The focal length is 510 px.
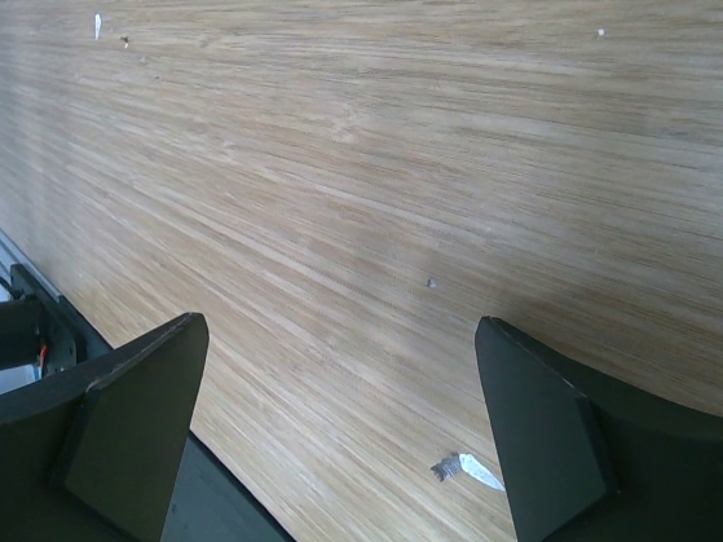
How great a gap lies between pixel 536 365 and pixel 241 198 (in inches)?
6.50

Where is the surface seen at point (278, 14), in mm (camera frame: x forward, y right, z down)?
(201, -33, -103)

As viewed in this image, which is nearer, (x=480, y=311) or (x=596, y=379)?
(x=596, y=379)

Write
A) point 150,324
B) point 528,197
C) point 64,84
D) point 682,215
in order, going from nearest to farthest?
point 682,215 → point 528,197 → point 150,324 → point 64,84

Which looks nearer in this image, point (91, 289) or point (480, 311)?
point (480, 311)

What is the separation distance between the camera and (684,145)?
4.48 inches

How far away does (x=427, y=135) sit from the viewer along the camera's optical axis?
160mm

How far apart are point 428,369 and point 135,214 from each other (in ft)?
0.755

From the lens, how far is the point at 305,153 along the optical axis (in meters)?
0.200

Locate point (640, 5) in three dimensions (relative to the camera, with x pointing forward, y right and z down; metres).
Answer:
(0.116, 0.064, -0.061)

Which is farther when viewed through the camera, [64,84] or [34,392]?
[64,84]

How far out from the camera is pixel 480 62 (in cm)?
14.5

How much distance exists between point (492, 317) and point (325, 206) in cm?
7.9

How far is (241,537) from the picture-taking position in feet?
0.873

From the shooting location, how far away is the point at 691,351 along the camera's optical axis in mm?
118

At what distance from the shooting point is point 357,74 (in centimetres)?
17.7

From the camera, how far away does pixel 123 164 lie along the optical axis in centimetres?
32.0

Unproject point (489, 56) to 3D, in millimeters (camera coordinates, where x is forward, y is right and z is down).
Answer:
(143, 36, -60)

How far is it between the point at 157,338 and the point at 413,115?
0.102 metres

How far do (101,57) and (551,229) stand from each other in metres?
0.318

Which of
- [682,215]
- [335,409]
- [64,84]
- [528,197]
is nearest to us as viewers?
[682,215]

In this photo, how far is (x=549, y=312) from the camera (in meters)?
0.140

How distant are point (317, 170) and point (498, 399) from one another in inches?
4.32
